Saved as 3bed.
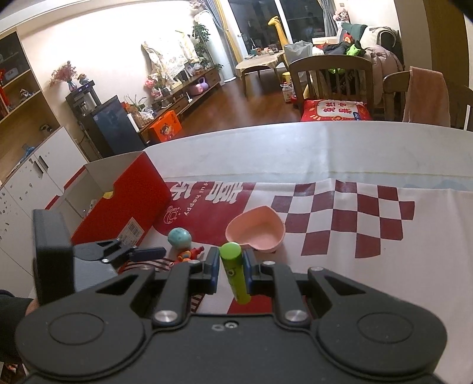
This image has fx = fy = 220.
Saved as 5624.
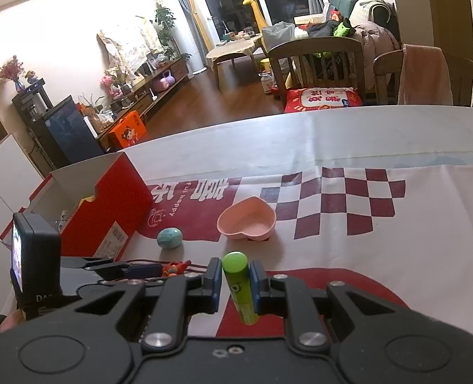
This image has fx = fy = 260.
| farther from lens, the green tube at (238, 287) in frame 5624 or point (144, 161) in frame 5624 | point (144, 161) in frame 5624 |
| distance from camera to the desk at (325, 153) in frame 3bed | 36.2 cm |
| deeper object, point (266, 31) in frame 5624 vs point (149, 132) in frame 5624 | point (149, 132) in frame 5624 |
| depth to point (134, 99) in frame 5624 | 302.2 cm |
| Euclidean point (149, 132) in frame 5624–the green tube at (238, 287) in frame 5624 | 308.0 cm |
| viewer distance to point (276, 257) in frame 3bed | 25.3 cm |
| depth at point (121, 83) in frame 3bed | 235.9 cm |
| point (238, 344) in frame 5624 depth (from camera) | 5.5 cm |
